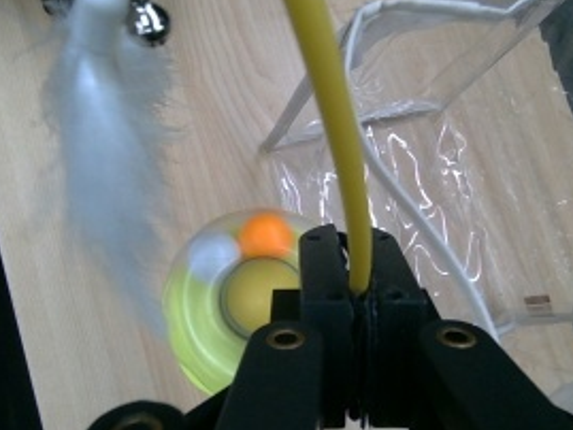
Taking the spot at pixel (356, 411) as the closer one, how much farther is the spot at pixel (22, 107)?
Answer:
31.3 cm
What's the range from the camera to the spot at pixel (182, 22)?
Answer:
44.7 cm
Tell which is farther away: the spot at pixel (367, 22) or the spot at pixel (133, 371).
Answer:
the spot at pixel (133, 371)
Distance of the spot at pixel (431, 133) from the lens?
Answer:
47.9 cm
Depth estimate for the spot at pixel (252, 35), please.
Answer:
45.8 cm
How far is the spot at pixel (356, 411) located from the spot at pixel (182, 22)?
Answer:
43.8 cm
